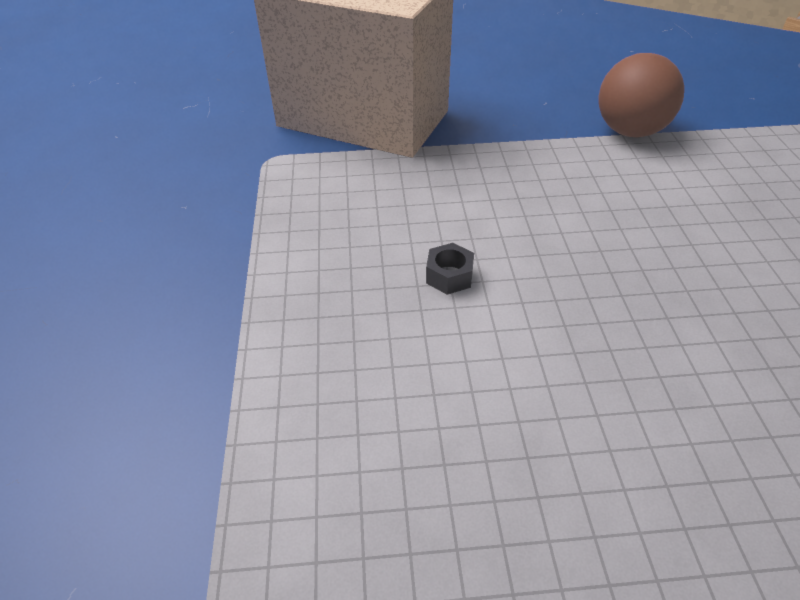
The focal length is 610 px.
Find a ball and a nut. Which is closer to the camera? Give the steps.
Ball: at (641, 95), depth ≈ 30.7 cm
Nut: at (449, 259), depth ≈ 26.4 cm
Comparison: 26.4 < 30.7
Answer: nut
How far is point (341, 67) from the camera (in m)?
0.305
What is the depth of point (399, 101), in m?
0.305
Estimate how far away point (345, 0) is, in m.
0.287
